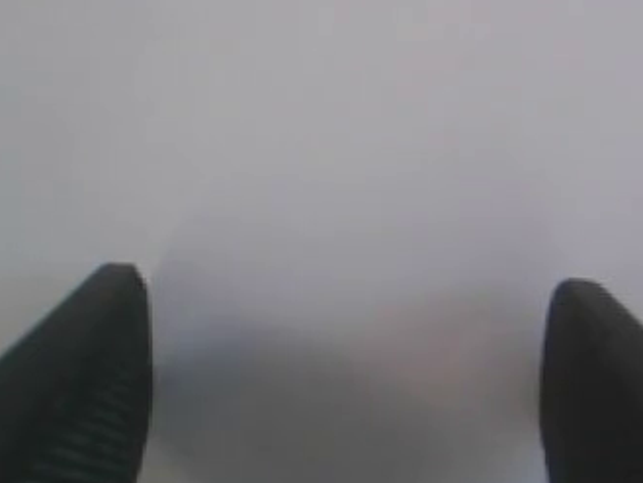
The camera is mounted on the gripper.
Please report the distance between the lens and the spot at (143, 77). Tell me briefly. 129 millimetres, roughly.
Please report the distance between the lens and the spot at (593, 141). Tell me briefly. 127 millimetres, roughly.
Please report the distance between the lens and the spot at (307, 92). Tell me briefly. 128 millimetres, roughly.
